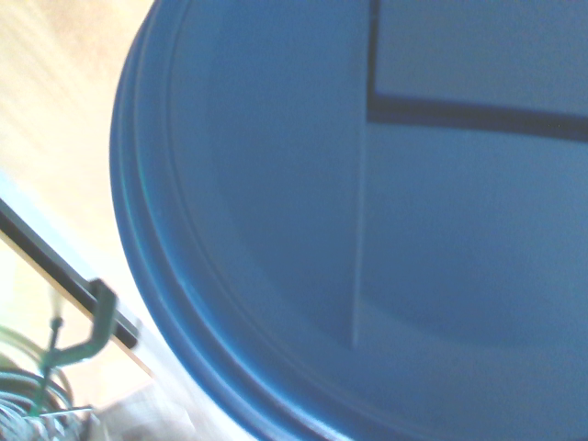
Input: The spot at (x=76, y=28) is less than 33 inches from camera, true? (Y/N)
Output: Y
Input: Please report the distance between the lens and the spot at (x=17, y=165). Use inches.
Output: approx. 16.2 inches
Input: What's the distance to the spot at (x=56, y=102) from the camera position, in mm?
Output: approx. 383 millimetres
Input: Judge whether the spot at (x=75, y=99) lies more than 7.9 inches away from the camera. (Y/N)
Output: Y
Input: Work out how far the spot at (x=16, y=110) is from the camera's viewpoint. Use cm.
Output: approx. 38.5 centimetres
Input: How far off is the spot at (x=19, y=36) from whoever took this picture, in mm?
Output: approx. 353 millimetres
